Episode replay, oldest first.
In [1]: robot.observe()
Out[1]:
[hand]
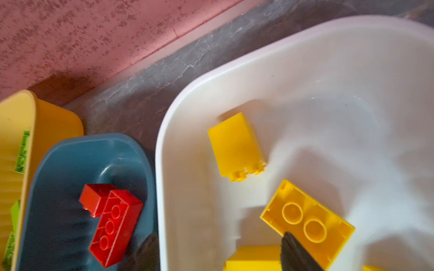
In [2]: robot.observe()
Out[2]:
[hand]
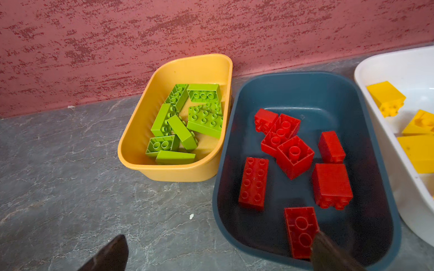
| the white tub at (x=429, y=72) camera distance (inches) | 11.0 |
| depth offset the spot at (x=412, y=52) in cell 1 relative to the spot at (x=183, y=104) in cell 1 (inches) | -1.8 |
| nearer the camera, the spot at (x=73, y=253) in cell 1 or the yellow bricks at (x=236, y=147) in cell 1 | yellow bricks at (x=236, y=147) in cell 1 |
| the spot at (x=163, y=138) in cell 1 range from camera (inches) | 5.2 |
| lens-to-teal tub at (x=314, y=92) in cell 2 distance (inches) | 11.8 |
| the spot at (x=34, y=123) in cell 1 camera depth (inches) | 8.4 |
